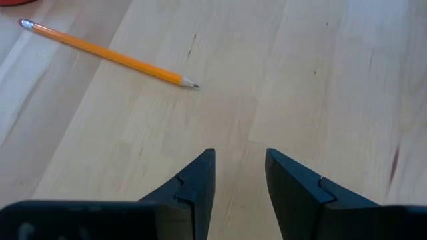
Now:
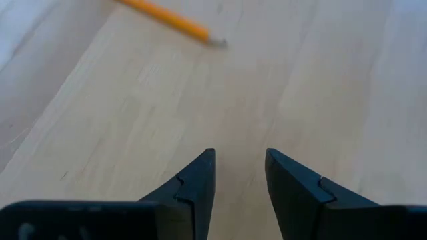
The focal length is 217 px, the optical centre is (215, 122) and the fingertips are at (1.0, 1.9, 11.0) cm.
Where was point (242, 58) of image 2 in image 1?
[213, 97]
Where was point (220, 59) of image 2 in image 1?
[194, 99]
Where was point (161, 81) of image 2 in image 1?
[145, 125]
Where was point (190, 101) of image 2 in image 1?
[172, 140]
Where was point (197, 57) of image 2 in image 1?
[174, 101]
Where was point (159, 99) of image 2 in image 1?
[146, 142]
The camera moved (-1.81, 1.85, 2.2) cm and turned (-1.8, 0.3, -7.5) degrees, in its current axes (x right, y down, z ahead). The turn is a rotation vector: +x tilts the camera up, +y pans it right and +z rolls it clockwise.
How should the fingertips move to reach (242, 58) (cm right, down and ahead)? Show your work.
In image 1: (213, 97)
Lens distortion: small
Corrected for the turn = (213, 97) rotated by (1.8, -0.3, 7.5) degrees = (216, 90)
Disparity in y = 90 - 58 = 32 px
Pixels from centre = 90 - 122 = -32 px
Depth = (focal length · move down - pixels from centre · move ahead) / disparity = (217 · 1.85 - (-32) · 2.2) / 32 = (401.45 - (-70.4)) / 32 = 471.85 / 32 = 14.7 cm
Right of the camera = (x - centre x) · depth / focal length = (242 - 215) · 14.7 / 217 = 1.8 cm
Down from the camera = (y - centre y) · depth / focal length = (58 - 122) · 14.7 / 217 = -4.3 cm
From the fingertips = (right, down, depth) - fingertips = (1.8, -4.3, 14.7) - (1.0, 1.9, 11.0) = (0.8, -6.2, 3.7) cm
Between the fingers? no
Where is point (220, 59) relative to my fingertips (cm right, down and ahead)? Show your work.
In image 1: (194, 99)
Lens distortion: small
Corrected for the turn = (194, 99) rotated by (1.8, -0.3, 7.5) degrees = (196, 89)
Disparity in y = 89 - 59 = 30 px
Pixels from centre = 89 - 122 = -33 px
Depth = (focal length · move down - pixels from centre · move ahead) / disparity = (217 · 1.85 - (-33) · 2.2) / 30 = (401.45 - (-72.6)) / 30 = 474.05 / 30 = 15.8 cm
Right of the camera = (x - centre x) · depth / focal length = (220 - 215) · 15.8 / 217 = 0.4 cm
Down from the camera = (y - centre y) · depth / focal length = (59 - 122) · 15.8 / 217 = -4.6 cm
From the fingertips = (right, down, depth) - fingertips = (0.4, -4.6, 15.8) - (1.0, 1.9, 11.0) = (-0.6, -6.5, 4.8) cm
Between the fingers? no
